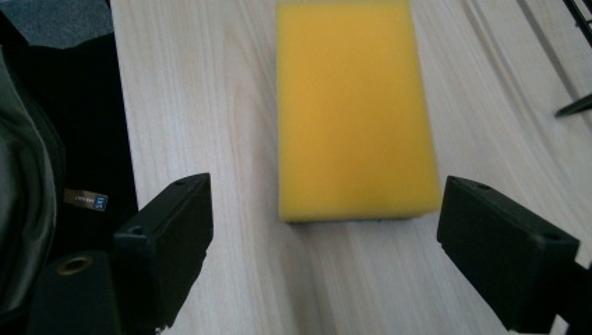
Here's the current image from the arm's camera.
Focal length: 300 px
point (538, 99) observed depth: 17.5 cm.
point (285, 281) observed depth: 15.2 cm.
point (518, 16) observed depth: 19.0 cm.
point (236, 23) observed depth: 19.3 cm.
